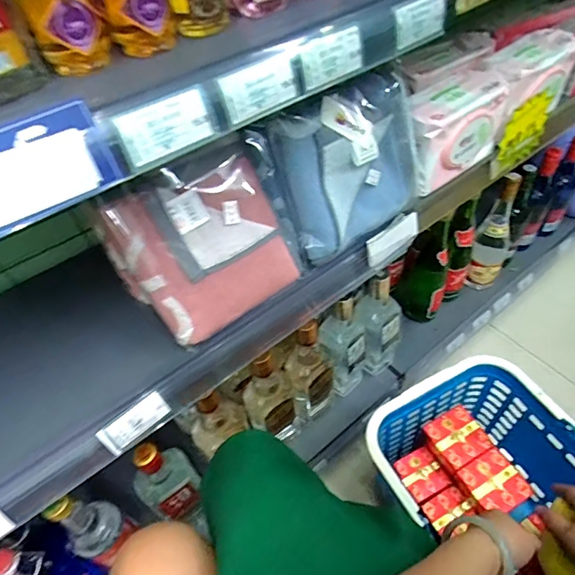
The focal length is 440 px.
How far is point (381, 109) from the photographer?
1.629 feet

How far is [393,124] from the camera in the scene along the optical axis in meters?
0.512

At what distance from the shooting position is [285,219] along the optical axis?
0.509m

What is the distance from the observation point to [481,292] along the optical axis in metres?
0.965

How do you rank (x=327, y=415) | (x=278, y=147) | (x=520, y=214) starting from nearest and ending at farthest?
(x=278, y=147) < (x=327, y=415) < (x=520, y=214)

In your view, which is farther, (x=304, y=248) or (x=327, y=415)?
(x=327, y=415)

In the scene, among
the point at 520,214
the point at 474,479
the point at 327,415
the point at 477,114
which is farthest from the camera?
the point at 520,214

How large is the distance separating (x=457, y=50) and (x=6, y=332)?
2.563 ft

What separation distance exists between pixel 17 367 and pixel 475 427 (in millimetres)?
677

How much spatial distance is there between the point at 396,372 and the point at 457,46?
22.71 inches

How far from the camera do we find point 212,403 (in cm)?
57.2

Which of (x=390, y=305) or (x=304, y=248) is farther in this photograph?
(x=390, y=305)

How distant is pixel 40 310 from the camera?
0.560m

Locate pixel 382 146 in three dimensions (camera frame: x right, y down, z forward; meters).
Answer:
(0.114, -0.168, 0.520)

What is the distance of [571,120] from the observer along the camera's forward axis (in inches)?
28.98

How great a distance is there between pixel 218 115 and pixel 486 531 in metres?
0.437

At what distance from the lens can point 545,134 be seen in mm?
715

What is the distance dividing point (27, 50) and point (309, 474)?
469 millimetres

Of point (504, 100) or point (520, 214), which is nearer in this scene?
point (504, 100)

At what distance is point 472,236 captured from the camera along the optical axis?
0.843 m

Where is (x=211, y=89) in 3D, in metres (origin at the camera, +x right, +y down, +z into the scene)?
(-0.050, -0.132, 0.290)

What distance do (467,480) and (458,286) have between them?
42.1 centimetres

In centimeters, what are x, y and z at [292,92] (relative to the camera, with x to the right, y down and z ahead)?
(0.3, -14.5, 32.5)
